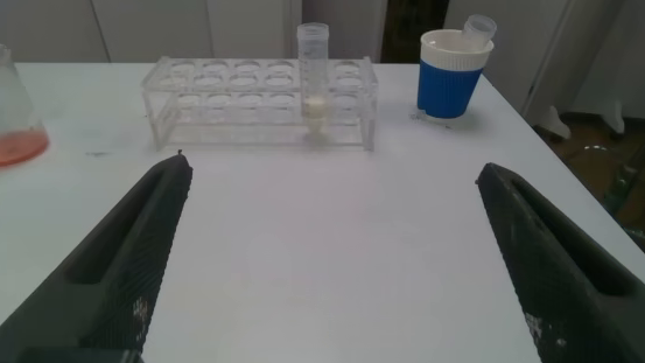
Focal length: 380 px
Input: how far away is point (257, 220) from the camera in this shot
Measure in mm. No need to be exact. Leave out the unit.
Output: 328
Input: Where along the depth axis is point (30, 274), counting from the camera (mm)? No need to be exact. Leave out the unit.
Output: 272
Input: how far away is point (34, 149) from the camera in this shot
Measure in mm. No need to be exact. Leave out the unit.
Output: 386
